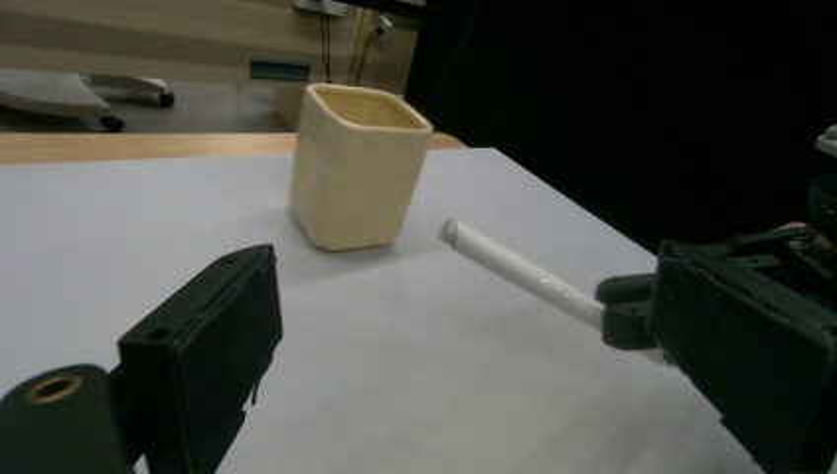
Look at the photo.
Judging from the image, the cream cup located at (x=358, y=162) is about thirteen centimetres long.
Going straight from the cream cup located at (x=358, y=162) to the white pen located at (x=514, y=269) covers fifteen centimetres.
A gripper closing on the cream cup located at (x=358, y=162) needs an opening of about ten centimetres.
